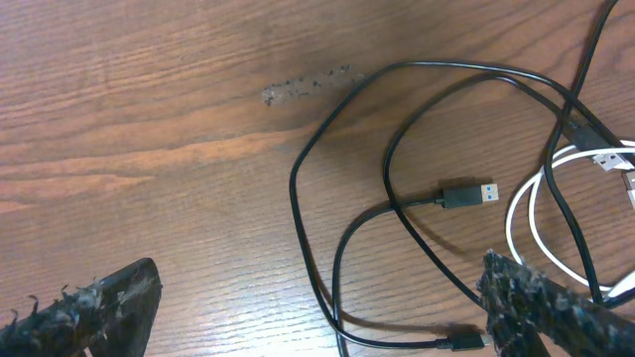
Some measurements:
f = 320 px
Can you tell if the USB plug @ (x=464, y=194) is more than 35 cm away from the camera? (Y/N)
N
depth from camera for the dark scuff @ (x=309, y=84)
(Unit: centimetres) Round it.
About 26 cm
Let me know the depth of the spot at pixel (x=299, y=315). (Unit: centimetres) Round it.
About 23 cm
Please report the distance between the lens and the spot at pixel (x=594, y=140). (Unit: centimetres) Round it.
About 22 cm
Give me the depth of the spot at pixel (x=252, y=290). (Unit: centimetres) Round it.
About 24 cm
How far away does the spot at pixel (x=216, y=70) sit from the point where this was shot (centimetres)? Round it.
About 26 cm
